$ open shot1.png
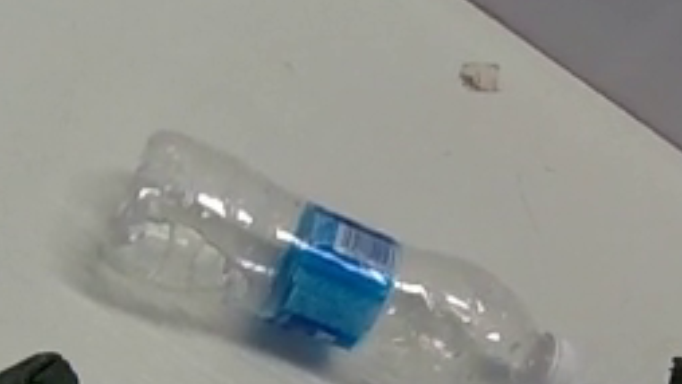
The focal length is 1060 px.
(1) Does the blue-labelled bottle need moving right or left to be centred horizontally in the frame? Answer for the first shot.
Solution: right
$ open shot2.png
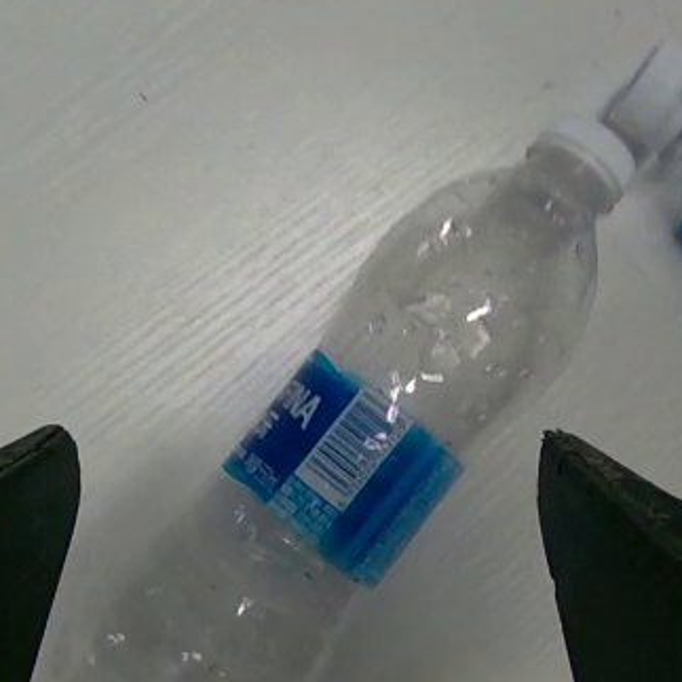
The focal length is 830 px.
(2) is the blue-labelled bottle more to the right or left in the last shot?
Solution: right
